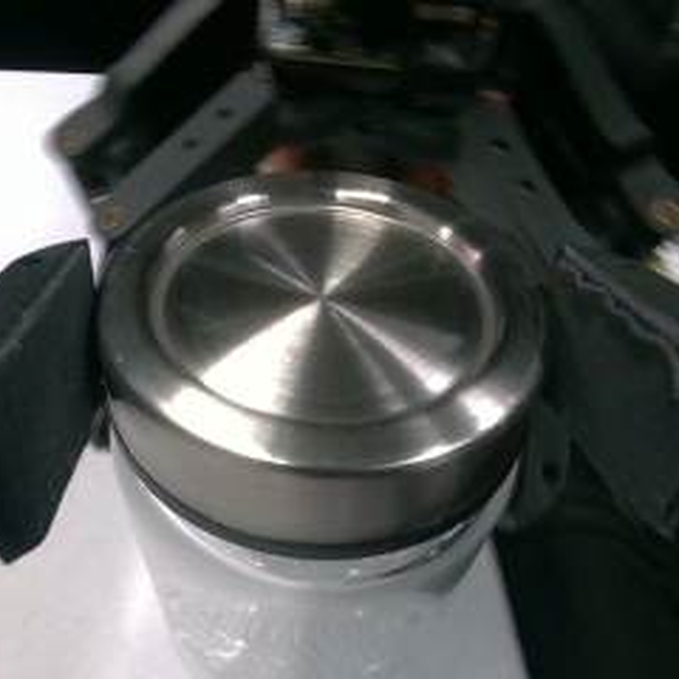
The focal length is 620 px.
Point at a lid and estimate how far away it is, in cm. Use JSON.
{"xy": [321, 332], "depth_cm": 9.1}
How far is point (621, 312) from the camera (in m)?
0.085
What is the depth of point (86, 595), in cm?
22.9
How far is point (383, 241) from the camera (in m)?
0.102
